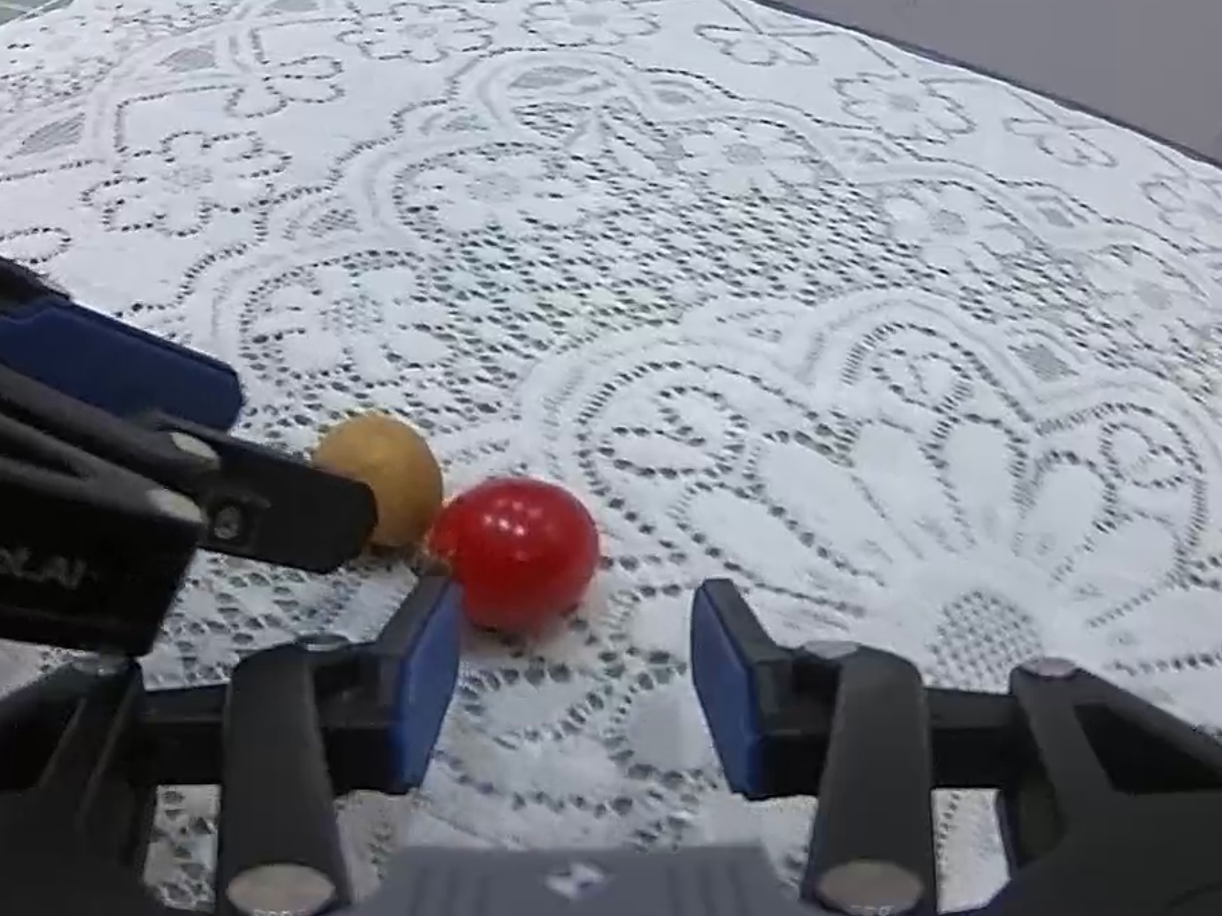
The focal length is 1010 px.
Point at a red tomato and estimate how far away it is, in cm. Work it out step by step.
Pixel: (514, 540)
Endpoints: (484, 481), (556, 617)
Apparent span = √((556 − 484)² + (617 − 481)²) = 154 px
Real span ≈ 2.9 cm
Distance = focal length × real span ÷ apparent span = 1010 × 2.9 ÷ 154 = 19.0 cm
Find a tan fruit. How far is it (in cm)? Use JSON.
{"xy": [373, 450], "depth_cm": 19.8}
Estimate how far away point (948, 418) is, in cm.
25.3
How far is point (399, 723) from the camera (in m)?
0.095
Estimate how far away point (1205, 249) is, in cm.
33.8
